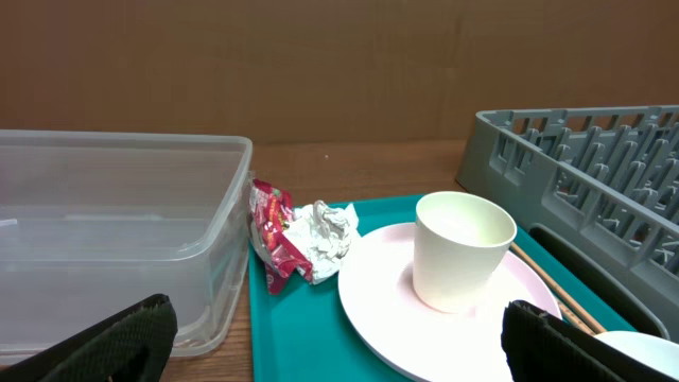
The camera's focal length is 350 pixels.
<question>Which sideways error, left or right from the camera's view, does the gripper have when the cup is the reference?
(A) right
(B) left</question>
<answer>B</answer>
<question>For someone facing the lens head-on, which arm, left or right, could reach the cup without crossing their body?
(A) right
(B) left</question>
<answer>B</answer>
